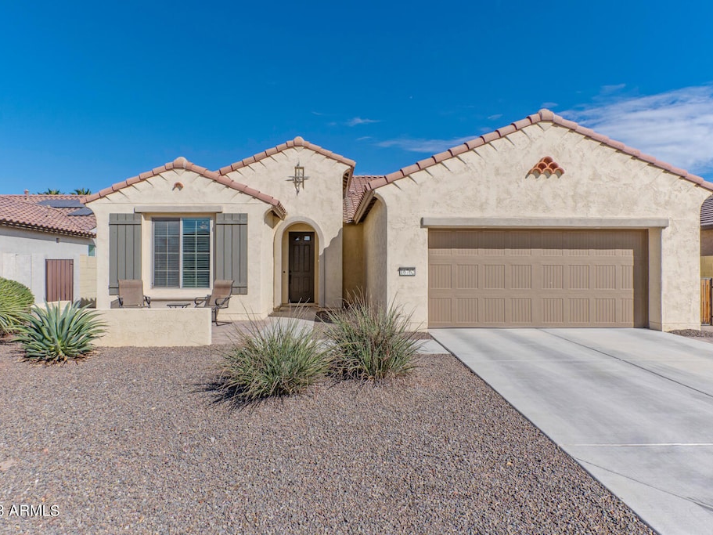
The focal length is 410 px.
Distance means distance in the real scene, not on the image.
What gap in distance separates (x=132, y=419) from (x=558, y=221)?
8811 millimetres

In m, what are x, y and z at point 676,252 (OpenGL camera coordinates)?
(7.26, 0.34, -9.19)

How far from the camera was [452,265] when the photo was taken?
31.1ft

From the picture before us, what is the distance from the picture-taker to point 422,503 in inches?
114

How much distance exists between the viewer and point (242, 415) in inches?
174

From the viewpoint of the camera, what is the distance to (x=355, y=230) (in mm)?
14193

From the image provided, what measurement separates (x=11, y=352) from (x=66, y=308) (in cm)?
118

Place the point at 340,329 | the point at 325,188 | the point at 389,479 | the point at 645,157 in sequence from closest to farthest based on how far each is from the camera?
1. the point at 389,479
2. the point at 340,329
3. the point at 645,157
4. the point at 325,188

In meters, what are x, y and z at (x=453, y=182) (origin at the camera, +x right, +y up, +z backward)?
(2.19, 1.90, -9.25)

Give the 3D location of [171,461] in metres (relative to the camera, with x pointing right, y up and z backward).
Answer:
(-1.58, -1.66, -3.58)

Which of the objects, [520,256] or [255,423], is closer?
[255,423]

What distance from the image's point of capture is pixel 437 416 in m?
4.36

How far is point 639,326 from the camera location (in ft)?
31.3

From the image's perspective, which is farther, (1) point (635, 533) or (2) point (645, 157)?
(2) point (645, 157)

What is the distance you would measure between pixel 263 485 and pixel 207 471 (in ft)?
1.79

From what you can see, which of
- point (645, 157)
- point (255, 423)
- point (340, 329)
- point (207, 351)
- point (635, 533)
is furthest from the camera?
point (645, 157)

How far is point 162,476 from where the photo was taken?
336cm

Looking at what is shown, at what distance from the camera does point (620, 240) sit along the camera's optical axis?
9.45 m

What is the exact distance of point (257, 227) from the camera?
10.7 metres

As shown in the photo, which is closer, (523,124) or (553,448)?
(553,448)

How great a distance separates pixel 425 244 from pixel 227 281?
500 centimetres

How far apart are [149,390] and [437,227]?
6.45m

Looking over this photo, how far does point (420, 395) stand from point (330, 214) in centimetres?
919
